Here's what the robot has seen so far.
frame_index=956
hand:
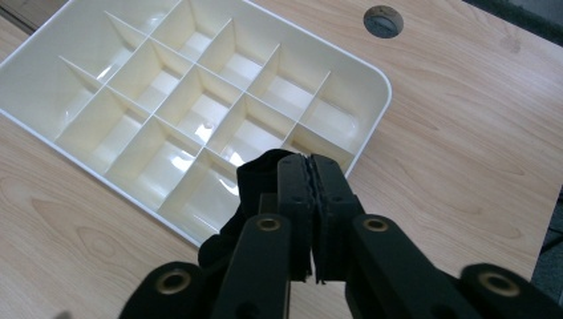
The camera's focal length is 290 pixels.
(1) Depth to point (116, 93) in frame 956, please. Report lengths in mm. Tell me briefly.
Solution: 270 mm or so.
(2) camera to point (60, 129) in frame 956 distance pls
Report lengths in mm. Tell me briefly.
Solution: Roughly 296 mm from the viewpoint.
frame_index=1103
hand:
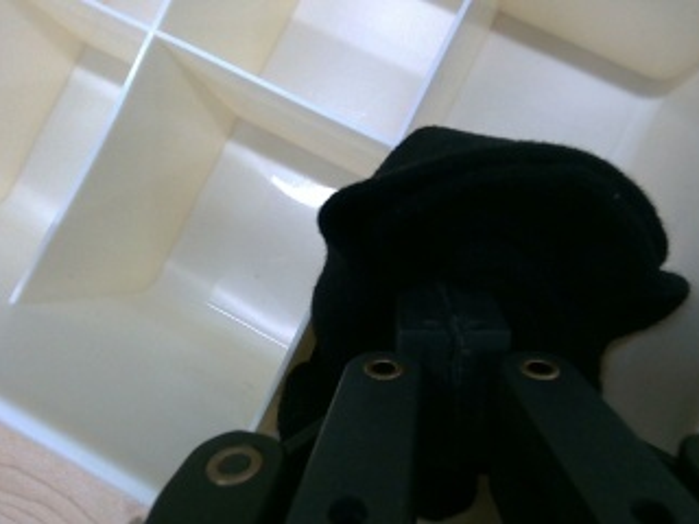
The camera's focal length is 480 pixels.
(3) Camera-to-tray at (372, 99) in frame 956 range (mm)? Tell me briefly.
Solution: Looks like 268 mm.
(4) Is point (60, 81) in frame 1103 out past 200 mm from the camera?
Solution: No
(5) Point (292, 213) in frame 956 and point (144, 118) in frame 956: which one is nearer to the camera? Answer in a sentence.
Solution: Point (292, 213) in frame 956 is in front.
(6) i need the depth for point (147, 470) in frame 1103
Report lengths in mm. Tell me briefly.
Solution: Maybe 71 mm.
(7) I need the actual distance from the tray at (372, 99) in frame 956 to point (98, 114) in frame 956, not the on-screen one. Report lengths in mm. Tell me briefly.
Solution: Somewhere around 262 mm.
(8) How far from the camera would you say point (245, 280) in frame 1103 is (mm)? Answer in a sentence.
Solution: That's 146 mm.
